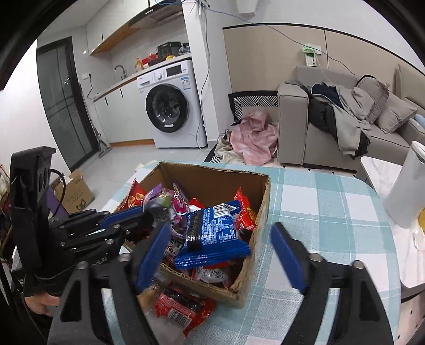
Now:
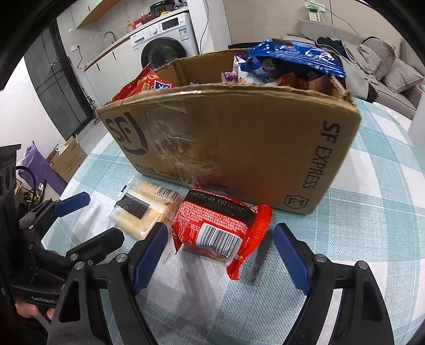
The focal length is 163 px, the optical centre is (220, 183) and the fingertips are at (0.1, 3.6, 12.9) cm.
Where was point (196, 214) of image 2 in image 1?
[167, 302]
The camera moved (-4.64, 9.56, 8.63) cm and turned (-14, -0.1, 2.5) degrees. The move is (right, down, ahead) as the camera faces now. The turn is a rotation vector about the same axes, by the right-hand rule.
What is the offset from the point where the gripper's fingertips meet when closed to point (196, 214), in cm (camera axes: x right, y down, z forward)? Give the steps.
Same point in image 1: (167, 302)
Lens distortion: too large to triangulate
Estimated depth ≈ 11.4 cm
Right of the camera = (x - centre x) × depth / focal length = (196 - 220) × 11.4 / 163 = -1.7 cm
Down from the camera = (y - centre y) × depth / focal length = (214 - 183) × 11.4 / 163 = 2.2 cm
Offset = (right, down, depth) - fingertips = (-1.7, 2.2, 11.4) - (0.1, 3.6, 12.9) = (-1.8, -1.4, -1.5) cm
Between the fingers? maybe
